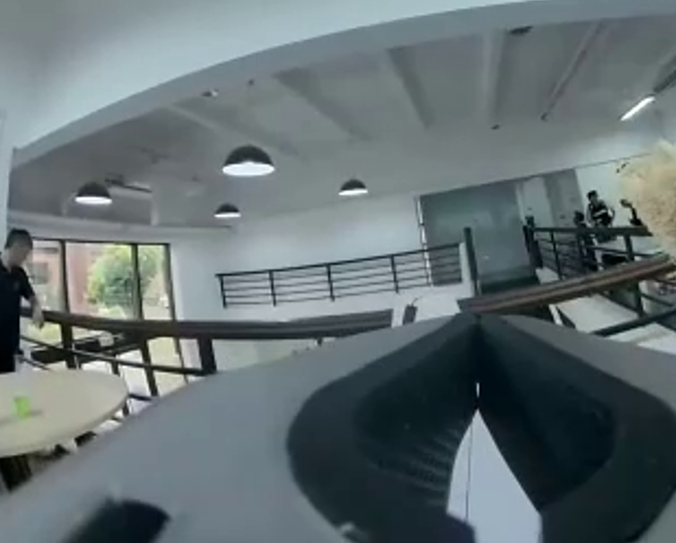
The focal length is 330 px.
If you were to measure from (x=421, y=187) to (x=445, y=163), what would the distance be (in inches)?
25.32

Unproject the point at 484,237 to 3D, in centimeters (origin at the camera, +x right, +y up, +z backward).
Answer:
(259.2, 51.8, -565.0)

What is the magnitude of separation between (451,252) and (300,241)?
2.946 meters

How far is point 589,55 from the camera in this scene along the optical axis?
113.27 inches

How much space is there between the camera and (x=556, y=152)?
4.883 meters

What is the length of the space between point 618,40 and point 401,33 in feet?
12.831

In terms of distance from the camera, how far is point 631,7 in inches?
28.81

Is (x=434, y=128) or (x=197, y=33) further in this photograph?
(x=434, y=128)

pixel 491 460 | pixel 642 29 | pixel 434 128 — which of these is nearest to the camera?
pixel 491 460

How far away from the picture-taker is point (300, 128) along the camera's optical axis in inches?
209.45

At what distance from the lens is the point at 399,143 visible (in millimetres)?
5920

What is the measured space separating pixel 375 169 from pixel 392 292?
2.335 meters

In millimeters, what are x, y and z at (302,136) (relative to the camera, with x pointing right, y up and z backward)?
(-706, 2252, -5661)

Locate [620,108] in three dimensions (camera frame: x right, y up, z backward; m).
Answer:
(5.155, 2.816, -4.098)

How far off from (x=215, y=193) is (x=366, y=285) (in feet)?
10.687

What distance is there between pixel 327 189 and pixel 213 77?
4983 mm

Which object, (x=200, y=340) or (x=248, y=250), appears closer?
(x=200, y=340)

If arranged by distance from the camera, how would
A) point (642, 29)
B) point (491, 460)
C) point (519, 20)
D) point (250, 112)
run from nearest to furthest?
point (491, 460), point (519, 20), point (642, 29), point (250, 112)

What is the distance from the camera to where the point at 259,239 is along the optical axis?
7.165 metres

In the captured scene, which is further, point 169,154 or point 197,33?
point 169,154

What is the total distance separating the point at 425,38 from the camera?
1.175 m

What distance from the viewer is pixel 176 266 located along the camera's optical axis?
6619mm

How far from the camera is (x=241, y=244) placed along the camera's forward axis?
7.289m
